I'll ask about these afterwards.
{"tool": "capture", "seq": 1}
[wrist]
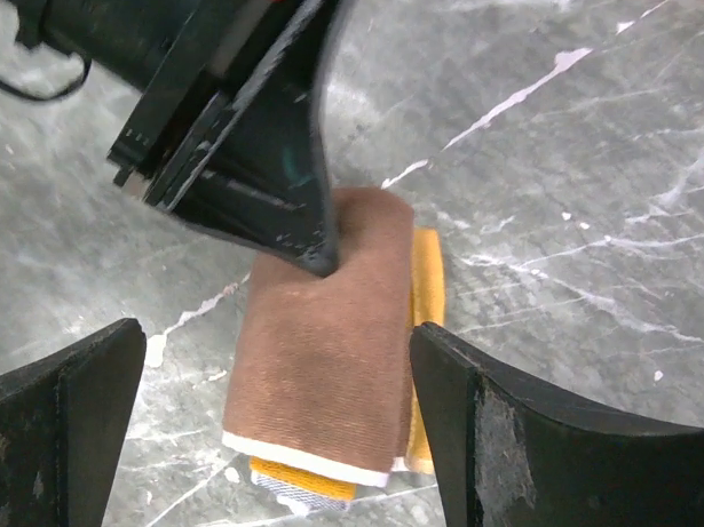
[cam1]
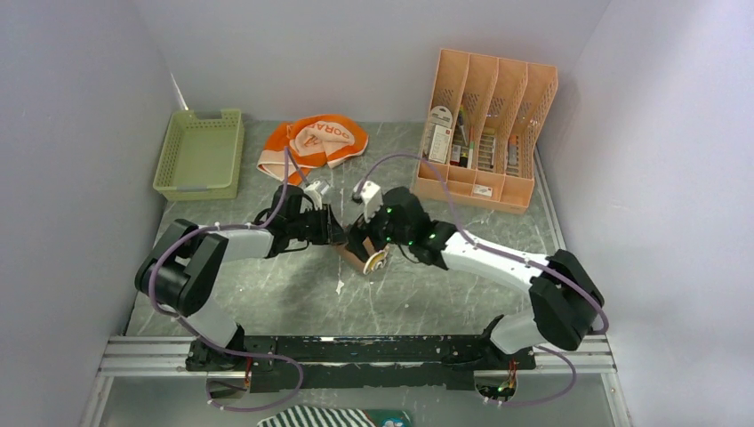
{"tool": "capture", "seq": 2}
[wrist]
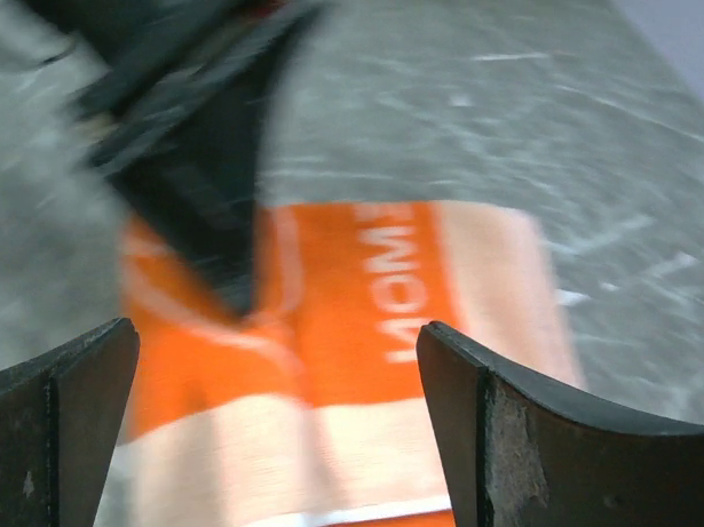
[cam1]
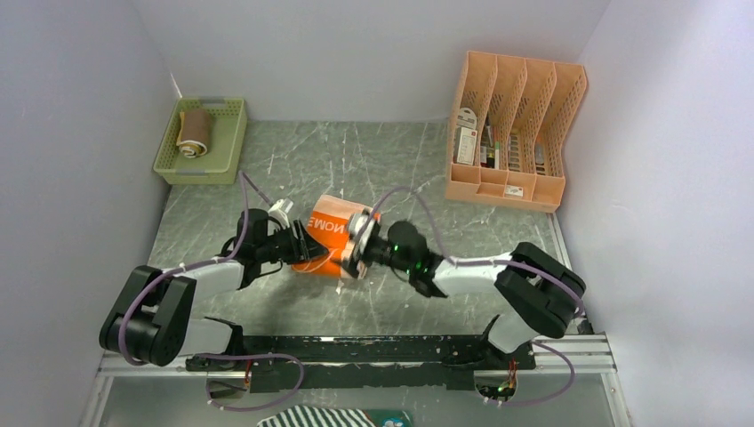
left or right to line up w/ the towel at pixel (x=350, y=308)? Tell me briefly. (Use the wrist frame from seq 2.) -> The lateral correction needed for the towel at pixel (x=350, y=308) is to the right.
